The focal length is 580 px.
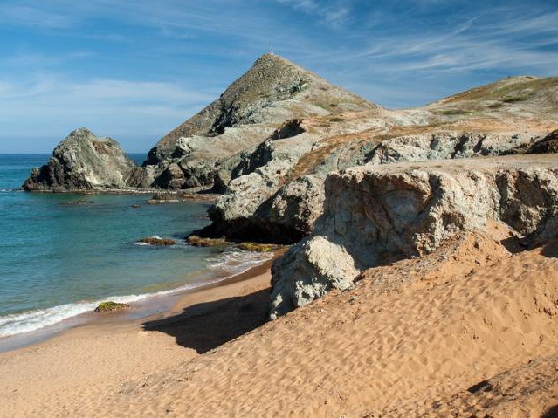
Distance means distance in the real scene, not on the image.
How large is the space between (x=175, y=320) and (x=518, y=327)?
11920mm

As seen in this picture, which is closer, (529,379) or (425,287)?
(529,379)

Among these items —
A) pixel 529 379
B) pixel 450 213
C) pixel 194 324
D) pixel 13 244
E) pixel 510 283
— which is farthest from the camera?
pixel 13 244

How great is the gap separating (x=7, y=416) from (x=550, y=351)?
1098 cm

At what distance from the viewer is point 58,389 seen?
1356 centimetres

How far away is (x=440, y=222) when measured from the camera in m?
13.5

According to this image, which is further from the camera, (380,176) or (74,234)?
(74,234)

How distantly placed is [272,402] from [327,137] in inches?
1650

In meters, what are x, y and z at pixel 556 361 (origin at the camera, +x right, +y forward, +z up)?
(4.31, 8.99, -2.37)

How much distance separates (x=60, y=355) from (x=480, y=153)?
1716 centimetres

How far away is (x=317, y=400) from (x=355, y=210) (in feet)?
21.2

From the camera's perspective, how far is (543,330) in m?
10.3

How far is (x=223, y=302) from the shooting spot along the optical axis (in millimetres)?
21033

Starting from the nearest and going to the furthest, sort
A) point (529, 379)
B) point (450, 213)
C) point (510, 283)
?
1. point (529, 379)
2. point (510, 283)
3. point (450, 213)

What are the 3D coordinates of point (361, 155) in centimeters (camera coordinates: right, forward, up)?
(515, 3636, 335)

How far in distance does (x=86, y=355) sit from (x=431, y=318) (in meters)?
10.0

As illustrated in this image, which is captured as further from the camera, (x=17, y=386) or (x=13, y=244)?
(x=13, y=244)

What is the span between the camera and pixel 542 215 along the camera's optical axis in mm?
13362

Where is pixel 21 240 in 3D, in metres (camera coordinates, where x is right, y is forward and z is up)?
(-16.73, 37.18, -2.04)

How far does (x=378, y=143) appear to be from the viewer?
36.3m

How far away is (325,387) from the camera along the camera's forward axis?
10.3 metres

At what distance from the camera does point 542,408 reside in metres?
7.61

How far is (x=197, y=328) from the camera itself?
17.7m
